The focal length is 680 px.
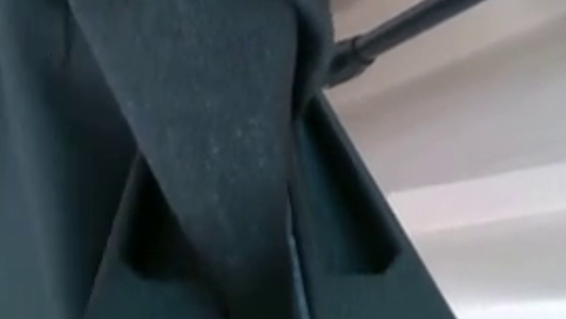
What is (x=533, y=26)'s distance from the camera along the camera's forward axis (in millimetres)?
681

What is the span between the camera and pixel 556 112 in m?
0.677

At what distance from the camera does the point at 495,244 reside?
2.685 ft

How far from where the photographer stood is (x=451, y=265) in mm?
886

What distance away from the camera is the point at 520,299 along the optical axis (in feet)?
2.694

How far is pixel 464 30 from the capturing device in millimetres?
748

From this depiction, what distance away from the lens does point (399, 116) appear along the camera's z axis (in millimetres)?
864
